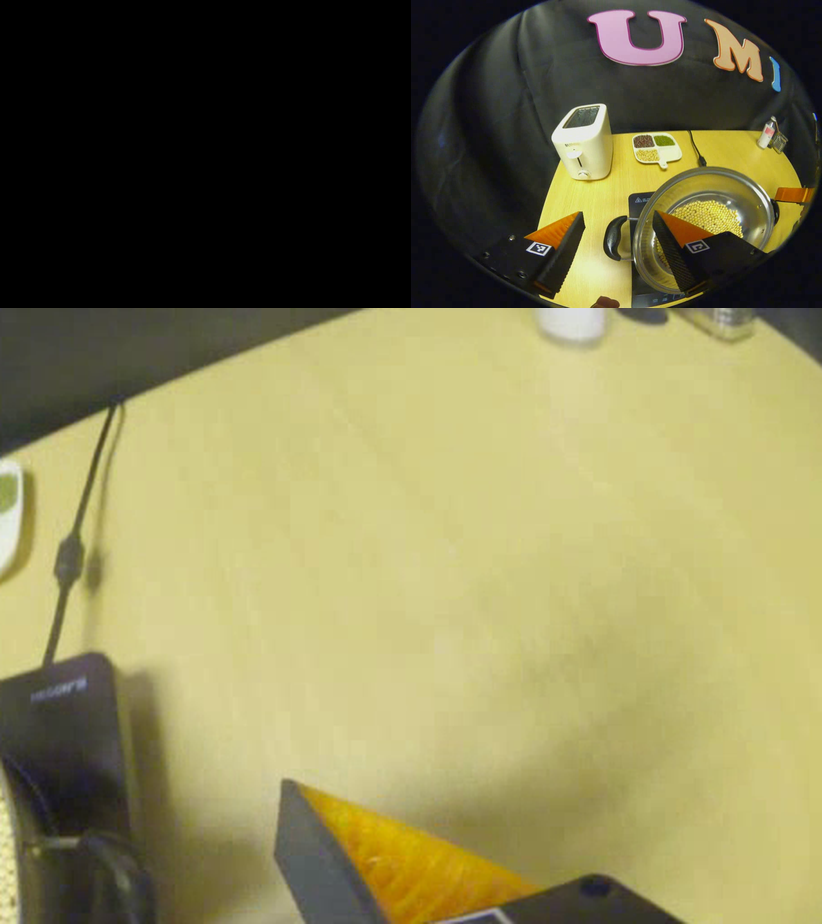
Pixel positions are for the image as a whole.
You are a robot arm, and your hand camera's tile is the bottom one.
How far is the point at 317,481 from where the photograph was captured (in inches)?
14.98

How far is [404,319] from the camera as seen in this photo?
0.480 meters

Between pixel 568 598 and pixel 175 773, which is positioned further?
pixel 568 598

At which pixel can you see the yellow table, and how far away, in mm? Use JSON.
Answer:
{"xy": [496, 590], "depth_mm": 323}

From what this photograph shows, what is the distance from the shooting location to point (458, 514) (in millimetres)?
353

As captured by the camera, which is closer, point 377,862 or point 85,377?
point 377,862

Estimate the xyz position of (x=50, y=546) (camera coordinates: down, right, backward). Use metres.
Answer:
(-0.059, -0.265, -0.367)

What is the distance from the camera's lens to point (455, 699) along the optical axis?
0.959 feet

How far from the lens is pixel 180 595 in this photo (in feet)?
1.112

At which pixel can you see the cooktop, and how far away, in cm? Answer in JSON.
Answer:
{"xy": [72, 716], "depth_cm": 23.4}

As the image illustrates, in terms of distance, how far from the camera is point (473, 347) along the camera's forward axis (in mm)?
445

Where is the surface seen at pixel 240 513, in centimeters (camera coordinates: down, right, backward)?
(-7.9, -11.3, -37.2)

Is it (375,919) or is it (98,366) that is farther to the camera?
(98,366)

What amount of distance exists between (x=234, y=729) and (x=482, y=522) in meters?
0.195

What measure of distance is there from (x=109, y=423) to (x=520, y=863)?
1.575ft

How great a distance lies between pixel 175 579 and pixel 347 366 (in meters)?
0.256

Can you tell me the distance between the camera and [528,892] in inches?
4.29

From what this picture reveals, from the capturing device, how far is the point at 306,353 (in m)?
0.465

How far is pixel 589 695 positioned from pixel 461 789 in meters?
0.082
